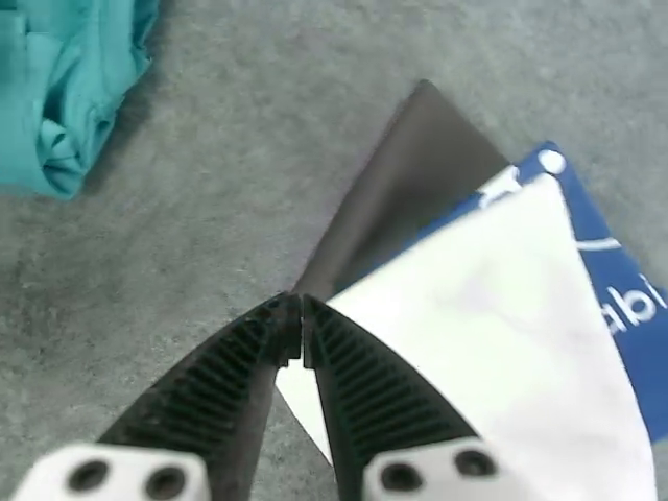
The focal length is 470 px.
Camera-to-point at 635,74 range? No need to be exact.
Answer: 11 inches
Give me the depth of the point at 614,241. No need to be exact.
Answer: 9 inches
Next, the distance between the point at 104,207 and the point at 375,53. No need to be exact.
Answer: 6 inches
What's the depth of the point at 291,468 in this frame? No need to be exact.
Answer: 11 inches
Find the real distance, not the image one, between the point at 620,240 and the point at 361,337. No need to be exact.
Answer: 10 inches
